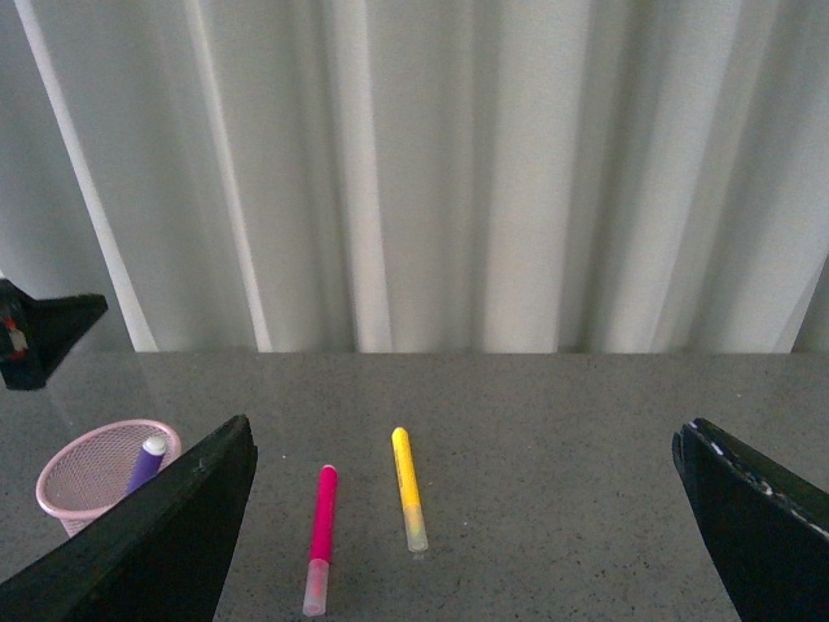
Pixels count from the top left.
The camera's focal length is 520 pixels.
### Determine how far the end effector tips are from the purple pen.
13.3in

